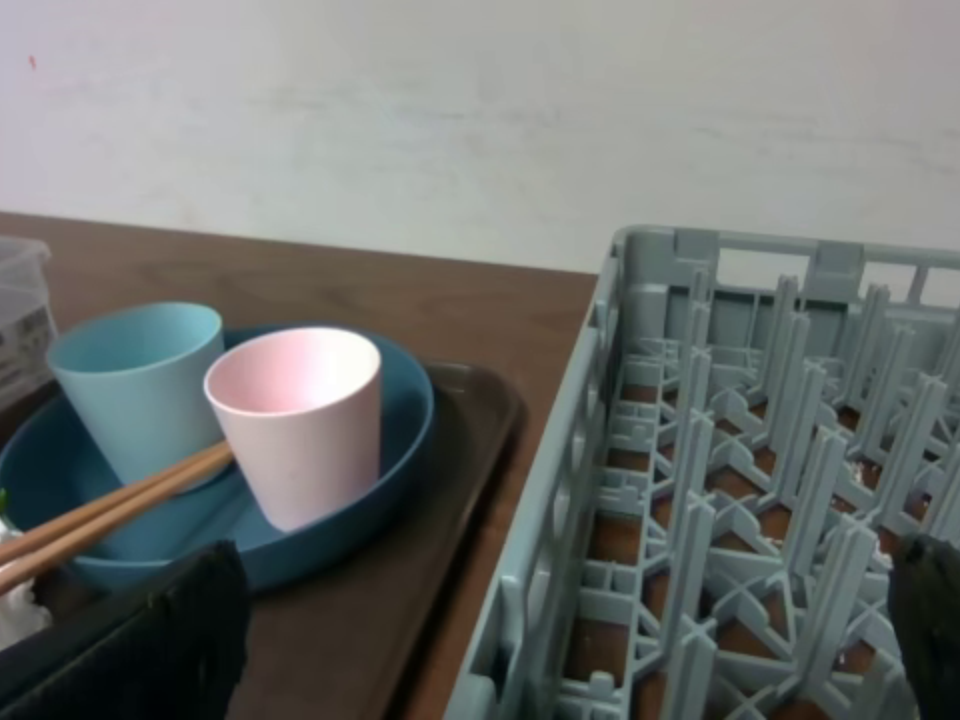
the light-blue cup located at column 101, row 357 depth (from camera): 0.325 m
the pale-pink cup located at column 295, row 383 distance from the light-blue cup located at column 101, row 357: 0.100 m
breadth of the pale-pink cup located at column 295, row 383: 0.068 m
